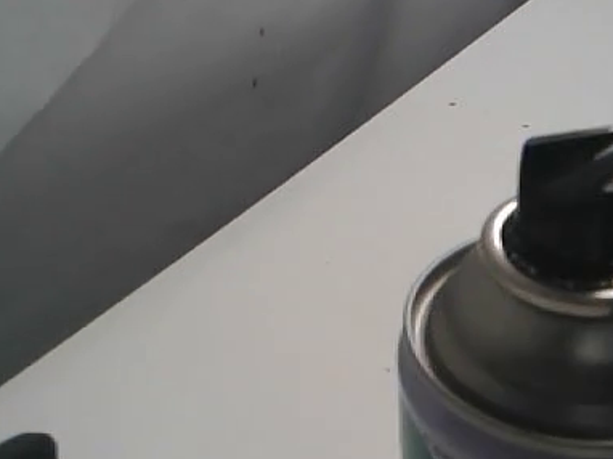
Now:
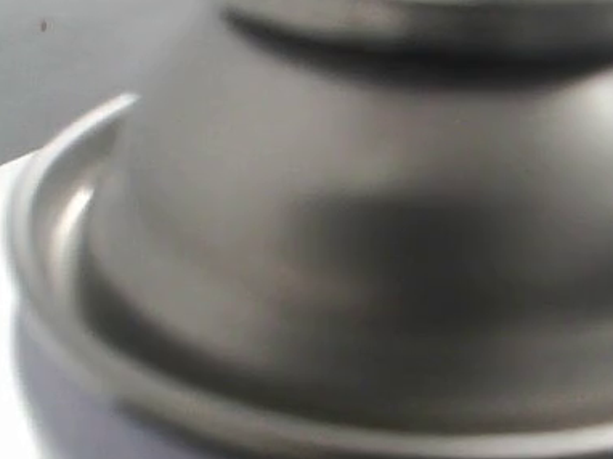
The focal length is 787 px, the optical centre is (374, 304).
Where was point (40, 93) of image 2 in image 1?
[248, 144]
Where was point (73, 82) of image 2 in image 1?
[270, 130]
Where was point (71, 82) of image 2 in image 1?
[269, 130]
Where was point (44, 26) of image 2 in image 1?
[248, 92]
